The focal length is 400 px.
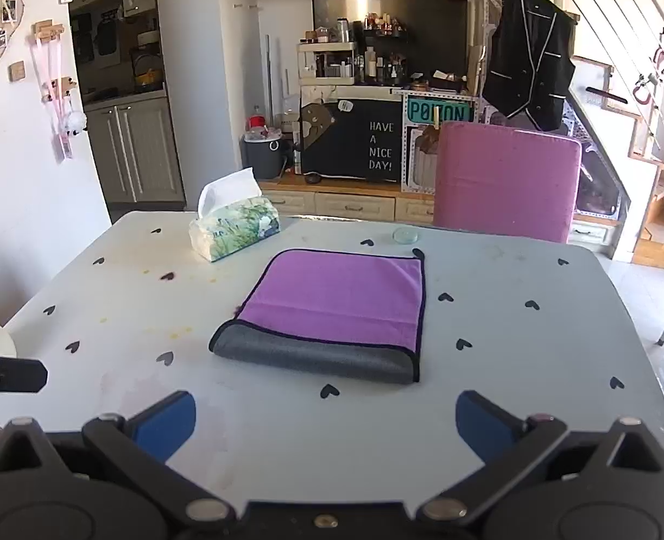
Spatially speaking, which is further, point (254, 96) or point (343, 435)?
point (254, 96)

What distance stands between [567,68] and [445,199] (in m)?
0.99

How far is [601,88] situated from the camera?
164.6 centimetres

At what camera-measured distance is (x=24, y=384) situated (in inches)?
6.62

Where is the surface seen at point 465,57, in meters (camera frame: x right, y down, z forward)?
(0.828, -1.336, 2.178)

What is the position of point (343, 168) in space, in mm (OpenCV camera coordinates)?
(69, -617, 2401)

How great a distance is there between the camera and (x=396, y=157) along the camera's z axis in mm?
2262

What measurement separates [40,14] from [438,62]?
2.14 metres

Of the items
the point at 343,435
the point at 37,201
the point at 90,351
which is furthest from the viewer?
the point at 37,201

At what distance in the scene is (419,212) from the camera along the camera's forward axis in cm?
234.9

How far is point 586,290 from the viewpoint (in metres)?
0.68

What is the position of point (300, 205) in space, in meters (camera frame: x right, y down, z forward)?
(-0.196, -0.405, 2.501)

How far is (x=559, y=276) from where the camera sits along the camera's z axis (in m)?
0.72

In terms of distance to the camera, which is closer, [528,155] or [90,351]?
[90,351]

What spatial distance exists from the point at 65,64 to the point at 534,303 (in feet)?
5.19

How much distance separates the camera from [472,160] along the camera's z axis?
6.144 feet

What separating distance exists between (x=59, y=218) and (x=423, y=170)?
1.83 metres

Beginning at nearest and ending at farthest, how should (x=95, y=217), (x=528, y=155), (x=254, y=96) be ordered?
(x=95, y=217) → (x=528, y=155) → (x=254, y=96)

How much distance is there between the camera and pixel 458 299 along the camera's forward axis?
67.1 cm

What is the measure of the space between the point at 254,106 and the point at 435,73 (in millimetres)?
1195

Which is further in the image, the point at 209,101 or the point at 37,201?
the point at 209,101

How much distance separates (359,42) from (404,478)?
2.28m

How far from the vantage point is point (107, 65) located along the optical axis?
2.64 metres
